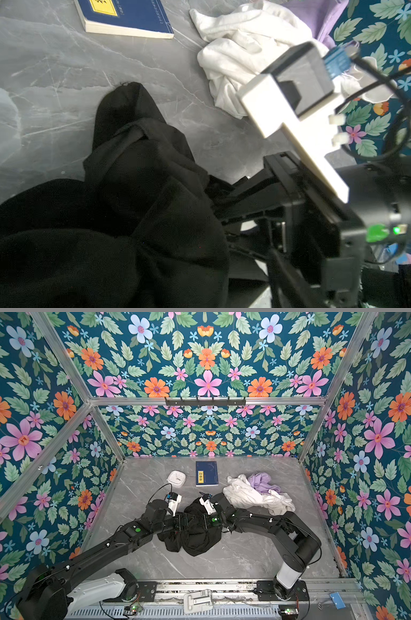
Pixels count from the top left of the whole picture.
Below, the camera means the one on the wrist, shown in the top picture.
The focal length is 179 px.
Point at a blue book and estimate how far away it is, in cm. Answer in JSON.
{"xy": [124, 15], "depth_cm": 25.4}
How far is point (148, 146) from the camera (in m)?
0.143
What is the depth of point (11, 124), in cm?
17.3
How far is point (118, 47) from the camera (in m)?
0.252
